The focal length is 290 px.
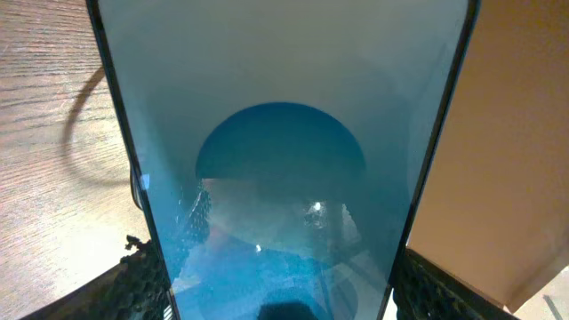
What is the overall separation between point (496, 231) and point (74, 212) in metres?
1.011

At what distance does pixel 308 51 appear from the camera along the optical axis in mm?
64

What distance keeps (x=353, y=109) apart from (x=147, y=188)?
0.057m

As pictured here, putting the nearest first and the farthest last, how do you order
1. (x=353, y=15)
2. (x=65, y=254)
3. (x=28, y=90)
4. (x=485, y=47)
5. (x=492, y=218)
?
(x=353, y=15) < (x=28, y=90) < (x=65, y=254) < (x=485, y=47) < (x=492, y=218)

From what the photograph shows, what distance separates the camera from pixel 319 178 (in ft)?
0.252

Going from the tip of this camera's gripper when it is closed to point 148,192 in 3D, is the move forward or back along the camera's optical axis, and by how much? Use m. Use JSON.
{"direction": "back", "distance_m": 0.019}

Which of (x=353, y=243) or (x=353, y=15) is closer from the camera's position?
(x=353, y=15)

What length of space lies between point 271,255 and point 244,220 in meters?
0.016

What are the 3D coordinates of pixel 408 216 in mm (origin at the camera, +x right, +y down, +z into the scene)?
(36, 16, 83)

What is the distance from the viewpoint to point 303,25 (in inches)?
2.45

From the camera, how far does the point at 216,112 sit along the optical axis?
69 millimetres

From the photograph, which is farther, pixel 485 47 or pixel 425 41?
pixel 485 47

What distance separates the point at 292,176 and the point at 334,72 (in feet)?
0.092

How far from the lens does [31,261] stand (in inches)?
7.53

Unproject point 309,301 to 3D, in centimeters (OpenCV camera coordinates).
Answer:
(0.9, 4.9, 9.9)

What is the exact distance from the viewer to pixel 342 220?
0.084 meters

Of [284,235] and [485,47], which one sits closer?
[284,235]

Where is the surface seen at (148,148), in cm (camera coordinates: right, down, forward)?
(-3.4, -0.3, 7.1)

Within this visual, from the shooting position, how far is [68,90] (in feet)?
0.516

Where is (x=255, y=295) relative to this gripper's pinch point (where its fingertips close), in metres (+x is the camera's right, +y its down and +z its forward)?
(-0.009, 0.011, 0.000)

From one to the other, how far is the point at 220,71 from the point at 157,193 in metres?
0.036

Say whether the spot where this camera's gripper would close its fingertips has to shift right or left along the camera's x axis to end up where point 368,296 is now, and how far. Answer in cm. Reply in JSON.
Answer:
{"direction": "right", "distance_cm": 2.9}

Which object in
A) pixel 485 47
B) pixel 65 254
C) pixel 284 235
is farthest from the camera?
pixel 485 47

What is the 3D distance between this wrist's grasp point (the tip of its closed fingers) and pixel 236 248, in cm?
1.8

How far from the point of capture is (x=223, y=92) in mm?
67

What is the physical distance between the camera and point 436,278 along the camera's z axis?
0.078 meters
